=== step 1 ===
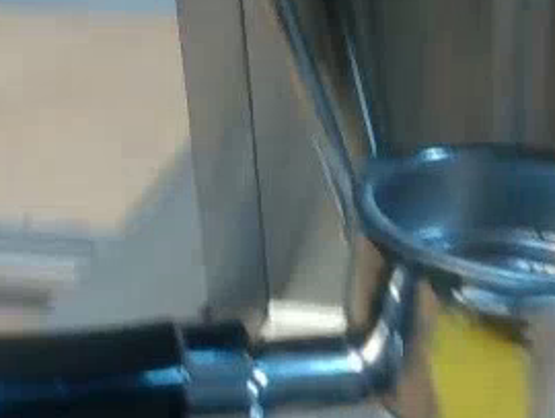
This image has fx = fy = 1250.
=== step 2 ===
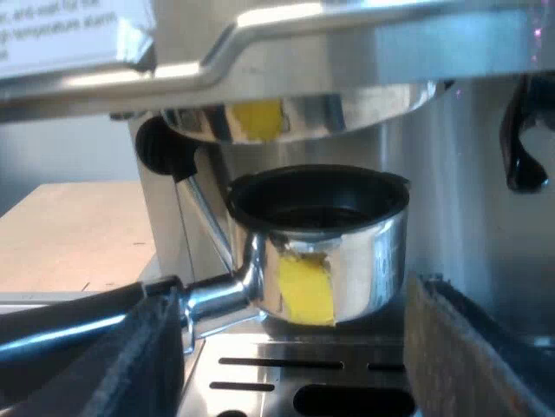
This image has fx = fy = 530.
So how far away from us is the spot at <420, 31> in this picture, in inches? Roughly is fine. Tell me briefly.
It's 4 inches away.
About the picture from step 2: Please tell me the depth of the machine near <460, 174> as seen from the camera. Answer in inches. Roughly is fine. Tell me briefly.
The camera is 9 inches from the machine near <460, 174>.
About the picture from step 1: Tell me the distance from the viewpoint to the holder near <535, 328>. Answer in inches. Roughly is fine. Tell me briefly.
8 inches from the camera.
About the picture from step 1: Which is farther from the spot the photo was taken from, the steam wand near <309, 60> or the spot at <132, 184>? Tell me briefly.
The spot at <132, 184>, I'd say.
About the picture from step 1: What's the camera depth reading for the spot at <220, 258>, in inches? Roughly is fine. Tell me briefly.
About 14 inches.
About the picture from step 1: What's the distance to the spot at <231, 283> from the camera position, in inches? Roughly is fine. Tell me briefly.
Approximately 15 inches.
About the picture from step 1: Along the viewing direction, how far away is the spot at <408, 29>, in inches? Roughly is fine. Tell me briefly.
I'd estimate 12 inches.
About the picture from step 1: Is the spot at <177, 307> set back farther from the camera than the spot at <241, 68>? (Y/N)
Y
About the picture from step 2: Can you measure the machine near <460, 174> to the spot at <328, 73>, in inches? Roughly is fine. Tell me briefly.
6 inches or so.
